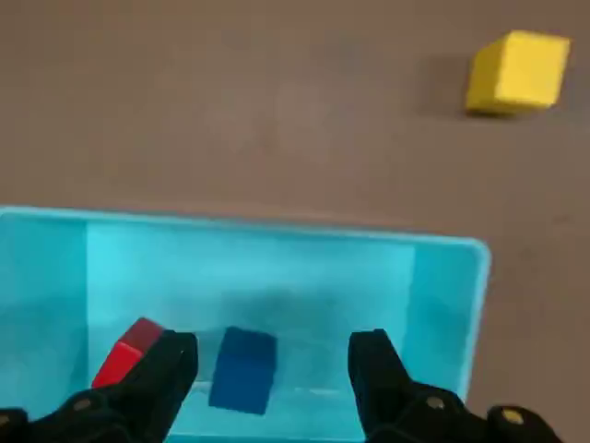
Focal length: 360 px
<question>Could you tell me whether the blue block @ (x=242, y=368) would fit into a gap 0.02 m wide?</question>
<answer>Nope</answer>
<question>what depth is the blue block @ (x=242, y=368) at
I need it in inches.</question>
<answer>11.2 in or so.</answer>
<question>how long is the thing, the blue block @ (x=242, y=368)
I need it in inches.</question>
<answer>Estimated 2.7 in.</answer>
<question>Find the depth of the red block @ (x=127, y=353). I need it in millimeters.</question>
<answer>277 mm from the camera.</answer>
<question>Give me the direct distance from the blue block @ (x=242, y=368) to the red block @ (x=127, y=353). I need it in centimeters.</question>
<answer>Close to 9.1 cm.</answer>
